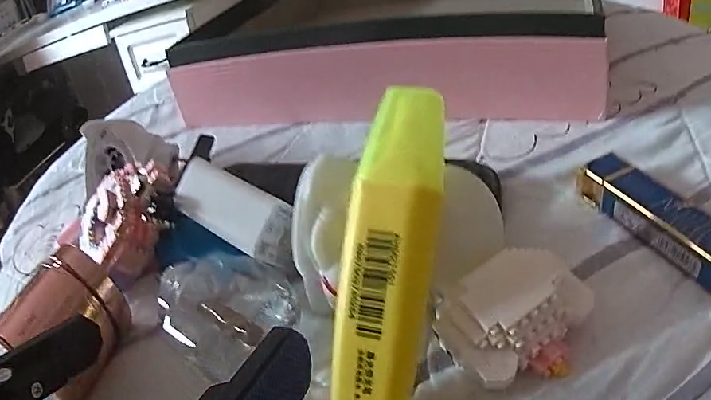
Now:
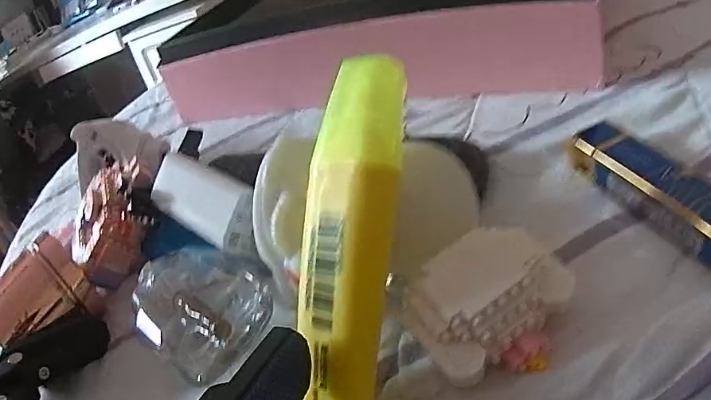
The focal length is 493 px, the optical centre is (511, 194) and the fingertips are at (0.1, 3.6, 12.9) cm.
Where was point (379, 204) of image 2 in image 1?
[423, 223]
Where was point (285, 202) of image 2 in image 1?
[325, 217]
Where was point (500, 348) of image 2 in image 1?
[528, 356]
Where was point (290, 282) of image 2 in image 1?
[324, 291]
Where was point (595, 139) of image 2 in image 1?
[603, 170]
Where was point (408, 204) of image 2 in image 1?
[446, 223]
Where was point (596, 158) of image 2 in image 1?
[606, 187]
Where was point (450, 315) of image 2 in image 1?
[487, 326]
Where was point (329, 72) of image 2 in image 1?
[346, 92]
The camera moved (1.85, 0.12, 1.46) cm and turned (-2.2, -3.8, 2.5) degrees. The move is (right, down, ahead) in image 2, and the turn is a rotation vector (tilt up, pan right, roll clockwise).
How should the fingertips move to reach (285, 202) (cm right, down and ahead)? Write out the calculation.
Same point in image 1: (325, 217)
Lens distortion: too large to triangulate
Estimated depth: about 13.0 cm
Right of the camera: about -6.5 cm
Down from the camera: about 0.2 cm
Offset = (right, down, depth) - fingertips = (-6.5, 0.2, 13.0) - (0.1, 3.6, 12.9) = (-6.6, -3.4, 0.1) cm
Would the fingertips close on that exact spot? no
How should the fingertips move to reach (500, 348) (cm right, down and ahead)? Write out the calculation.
Same point in image 1: (528, 356)
Lens distortion: small
Corrected for the turn = (528, 356) rotated by (2.2, 3.8, -2.5) degrees = (567, 334)
Parallax in x = 567 - 500 = 67 px
Pixels from centre = 567 - 511 = 56 px
Depth = (focal length * move right - pixels from centre * move ahead) / parallax = (493 * 1.85 - 56 * 1.46) / 67 = (912.05 - 81.76) / 67 = 830.29 / 67 = 12.4 cm
Right of the camera = (x - centre x) * depth / focal length = (500 - 511) * 12.4 / 493 = -0.3 cm
Down from the camera = (y - centre y) * depth / focal length = (348 - 194) * 12.4 / 493 = 3.9 cm
Offset = (right, down, depth) - fingertips = (-0.3, 3.9, 12.4) - (0.1, 3.6, 12.9) = (-0.4, 0.3, -0.5) cm
Would the fingertips close on that exact spot? yes
